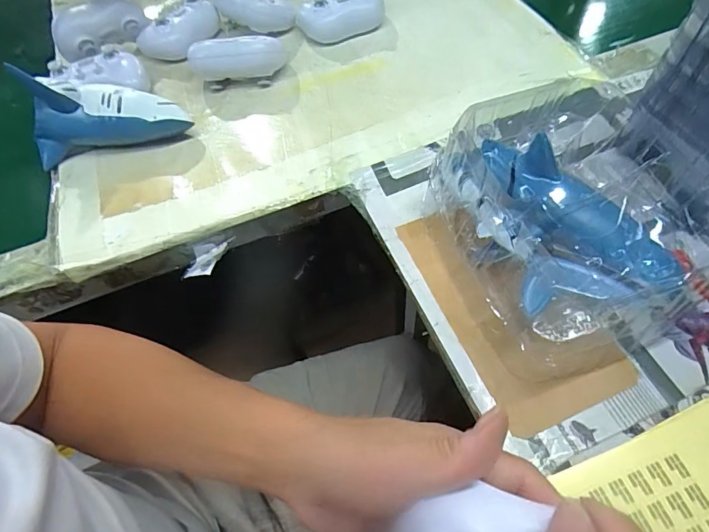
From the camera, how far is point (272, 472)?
257 millimetres

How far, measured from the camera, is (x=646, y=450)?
0.960 ft

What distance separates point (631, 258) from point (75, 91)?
53.4cm

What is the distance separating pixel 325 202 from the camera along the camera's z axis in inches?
18.46

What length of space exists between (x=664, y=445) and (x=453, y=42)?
1.616 ft

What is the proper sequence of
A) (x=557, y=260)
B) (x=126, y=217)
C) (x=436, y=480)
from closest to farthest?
(x=436, y=480)
(x=557, y=260)
(x=126, y=217)

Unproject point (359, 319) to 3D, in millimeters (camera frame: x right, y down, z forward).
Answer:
(15, 121, 978)

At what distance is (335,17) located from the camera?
1.857 feet

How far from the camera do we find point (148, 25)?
0.574 meters

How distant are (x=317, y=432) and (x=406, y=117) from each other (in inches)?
14.26

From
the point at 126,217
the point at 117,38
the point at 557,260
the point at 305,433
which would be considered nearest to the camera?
the point at 305,433

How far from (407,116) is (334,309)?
0.580 m

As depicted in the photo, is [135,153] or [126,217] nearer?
[126,217]

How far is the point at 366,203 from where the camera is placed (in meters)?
0.429

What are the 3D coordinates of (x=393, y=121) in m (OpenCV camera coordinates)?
(0.045, -0.163, 0.485)

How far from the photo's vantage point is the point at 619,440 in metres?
0.298

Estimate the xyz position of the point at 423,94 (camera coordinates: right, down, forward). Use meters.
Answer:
(0.083, -0.204, 0.513)

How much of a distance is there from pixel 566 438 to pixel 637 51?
0.487 m

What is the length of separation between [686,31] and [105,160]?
56.6 centimetres

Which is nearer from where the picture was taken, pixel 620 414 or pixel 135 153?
pixel 620 414

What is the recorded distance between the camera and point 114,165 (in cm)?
49.3

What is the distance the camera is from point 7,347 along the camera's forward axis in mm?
292

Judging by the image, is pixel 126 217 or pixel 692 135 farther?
pixel 126 217
